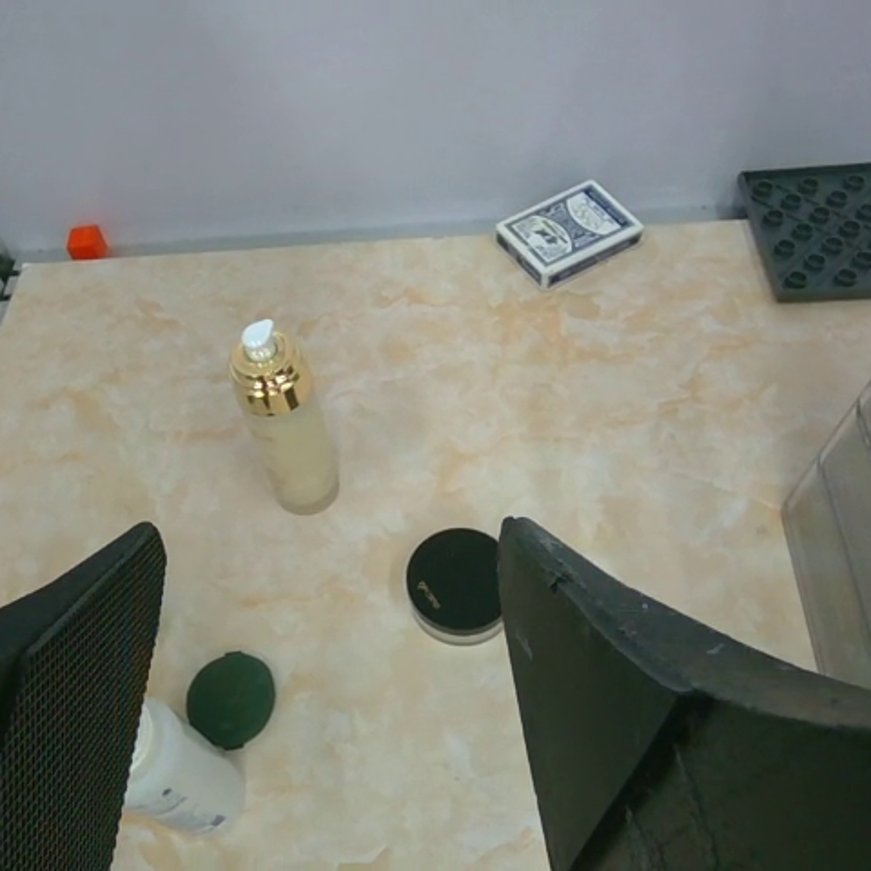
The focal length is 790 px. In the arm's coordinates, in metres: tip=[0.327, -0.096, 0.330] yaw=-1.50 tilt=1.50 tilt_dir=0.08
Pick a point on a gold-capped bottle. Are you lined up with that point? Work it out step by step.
Gold-capped bottle: at (271, 376)
Going straight down, the gripper lands at: (407, 829)
Offset right in the image ≈ -0.053 m
Offset up in the image ≈ 0.190 m
Image right, in the arm's axes = (cos(yaw), sin(yaw)) = (cos(-1.50), sin(-1.50)) = (0.071, -0.997)
Image up, in the arm's axes = (-sin(yaw), cos(yaw)) = (0.997, 0.071)
Move = offset right × image right + offset up × image up = -0.053 × (0.071, -0.997) + 0.190 × (0.997, 0.071) = (0.186, 0.066) m
New position = tip + move = (0.327, -0.096) + (0.186, 0.066) = (0.513, -0.030) m
Length of the move = √(0.186² + 0.066²) = 0.197 m
Lined up (within 0.02 m)? 0.197 ≥ 0.02, so no
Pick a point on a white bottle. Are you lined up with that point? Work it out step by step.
White bottle: at (185, 779)
Going straight down, the gripper lands at: (407, 829)
Offset right in the image ≈ -0.090 m
Offset up in the image ≈ 0.005 m
Image right, in the arm's axes = (cos(yaw), sin(yaw)) = (cos(-1.50), sin(-1.50)) = (0.071, -0.997)
Image up, in the arm's axes = (-sin(yaw), cos(yaw)) = (0.997, 0.071)
Move = offset right × image right + offset up × image up = -0.090 × (0.071, -0.997) + 0.005 × (0.997, 0.071) = (-0.001, 0.090) m
New position = tip + move = (0.327, -0.096) + (-0.001, 0.090) = (0.326, -0.006) m
Length of the move = √((-0.001)² + 0.090²) = 0.090 m
Lined up (within 0.02 m)? 0.090 ≥ 0.02, so no
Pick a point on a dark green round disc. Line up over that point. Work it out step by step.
Dark green round disc: at (229, 706)
Going straight down, the gripper lands at: (407, 829)
Offset right in the image ≈ -0.096 m
Offset up in the image ≈ 0.063 m
Image right, in the arm's axes = (cos(yaw), sin(yaw)) = (cos(-1.50), sin(-1.50)) = (0.071, -0.997)
Image up, in the arm's axes = (-sin(yaw), cos(yaw)) = (0.997, 0.071)
Move = offset right × image right + offset up × image up = -0.096 × (0.071, -0.997) + 0.063 × (0.997, 0.071) = (0.056, 0.100) m
New position = tip + move = (0.327, -0.096) + (0.056, 0.100) = (0.383, 0.004) m
Length of the move = √(0.056² + 0.100²) = 0.115 m
Lined up before the move (within 0.02 m)? 0.115 ≥ 0.02, so no
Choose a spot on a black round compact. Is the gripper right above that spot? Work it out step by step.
Black round compact: at (454, 563)
Going straight down, the gripper lands at: (407, 829)
Offset right in the image ≈ 0.035 m
Offset up in the image ≈ 0.132 m
Image right, in the arm's axes = (cos(yaw), sin(yaw)) = (cos(-1.50), sin(-1.50)) = (0.071, -0.997)
Image up, in the arm's axes = (-sin(yaw), cos(yaw)) = (0.997, 0.071)
Move = offset right × image right + offset up × image up = 0.035 × (0.071, -0.997) + 0.132 × (0.997, 0.071) = (0.134, -0.026) m
New position = tip + move = (0.327, -0.096) + (0.134, -0.026) = (0.461, -0.122) m
Length of the move = √(0.134² + (-0.026)²) = 0.136 m
Lined up (within 0.02 m)? 0.136 ≥ 0.02, so no
